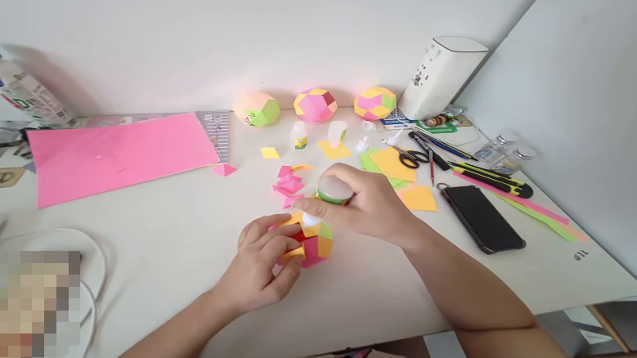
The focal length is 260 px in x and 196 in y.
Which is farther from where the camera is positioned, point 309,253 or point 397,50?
point 397,50

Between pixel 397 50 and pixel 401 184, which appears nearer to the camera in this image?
pixel 401 184

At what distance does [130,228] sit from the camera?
40.2 cm

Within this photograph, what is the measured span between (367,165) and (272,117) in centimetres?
23.8

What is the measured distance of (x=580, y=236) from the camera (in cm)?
45.9

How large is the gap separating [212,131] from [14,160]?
35.6 centimetres

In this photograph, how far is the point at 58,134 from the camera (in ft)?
1.590

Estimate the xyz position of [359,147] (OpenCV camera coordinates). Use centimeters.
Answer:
(8.6, -8.7, 54.7)

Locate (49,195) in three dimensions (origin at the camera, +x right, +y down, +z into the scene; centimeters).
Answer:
(-45.1, 3.7, 42.3)

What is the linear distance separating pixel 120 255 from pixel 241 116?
0.381 m

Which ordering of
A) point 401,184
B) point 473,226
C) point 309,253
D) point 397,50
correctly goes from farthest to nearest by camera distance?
point 397,50, point 401,184, point 473,226, point 309,253

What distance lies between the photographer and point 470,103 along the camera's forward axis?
2.120 ft

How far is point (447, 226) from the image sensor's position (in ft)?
1.470

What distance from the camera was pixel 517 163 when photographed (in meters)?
0.530

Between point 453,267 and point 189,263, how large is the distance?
0.339 metres

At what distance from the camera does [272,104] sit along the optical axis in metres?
0.523

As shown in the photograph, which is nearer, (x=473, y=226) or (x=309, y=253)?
(x=309, y=253)

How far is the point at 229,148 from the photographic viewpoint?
1.719ft

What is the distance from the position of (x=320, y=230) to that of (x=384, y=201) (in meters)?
0.125

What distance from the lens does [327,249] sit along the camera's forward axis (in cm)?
33.5

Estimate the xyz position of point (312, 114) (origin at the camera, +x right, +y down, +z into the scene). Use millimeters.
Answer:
(-13, -187, 558)

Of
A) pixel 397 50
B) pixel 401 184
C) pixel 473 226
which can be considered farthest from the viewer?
pixel 397 50

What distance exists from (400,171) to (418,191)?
0.061m
